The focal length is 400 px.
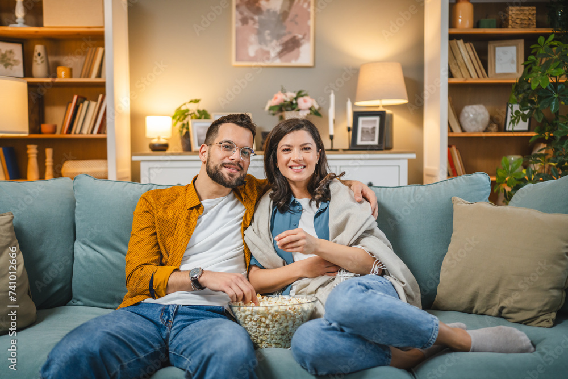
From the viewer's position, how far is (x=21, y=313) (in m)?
1.29

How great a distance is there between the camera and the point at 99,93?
134 inches

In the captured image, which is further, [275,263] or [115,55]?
[115,55]

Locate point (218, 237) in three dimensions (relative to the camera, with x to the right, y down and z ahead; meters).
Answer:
(-0.24, 0.17, 1.43)

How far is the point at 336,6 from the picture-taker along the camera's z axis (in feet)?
11.4

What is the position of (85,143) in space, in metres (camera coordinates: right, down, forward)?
(-1.70, -0.40, 3.40)

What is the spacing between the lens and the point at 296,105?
3.21m

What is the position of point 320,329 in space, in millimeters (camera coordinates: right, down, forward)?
(101, 393, 1109)

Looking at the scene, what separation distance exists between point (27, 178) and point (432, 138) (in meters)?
3.32

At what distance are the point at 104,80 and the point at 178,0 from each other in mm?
994

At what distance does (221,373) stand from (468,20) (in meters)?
3.24

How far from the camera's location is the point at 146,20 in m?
3.41

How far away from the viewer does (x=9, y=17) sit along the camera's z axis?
325 cm

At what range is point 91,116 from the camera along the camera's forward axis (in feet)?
10.3

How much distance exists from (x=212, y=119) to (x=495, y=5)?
8.51 ft

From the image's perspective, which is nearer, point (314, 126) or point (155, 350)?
point (155, 350)

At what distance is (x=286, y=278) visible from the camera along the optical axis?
1.35m

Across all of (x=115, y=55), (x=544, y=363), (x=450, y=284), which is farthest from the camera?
(x=115, y=55)

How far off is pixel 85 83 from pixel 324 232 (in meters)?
2.67

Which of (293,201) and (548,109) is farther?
(548,109)

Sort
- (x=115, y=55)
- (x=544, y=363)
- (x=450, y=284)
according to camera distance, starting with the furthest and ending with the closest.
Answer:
(x=115, y=55) → (x=450, y=284) → (x=544, y=363)

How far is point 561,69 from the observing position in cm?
247

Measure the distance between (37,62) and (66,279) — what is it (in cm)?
237
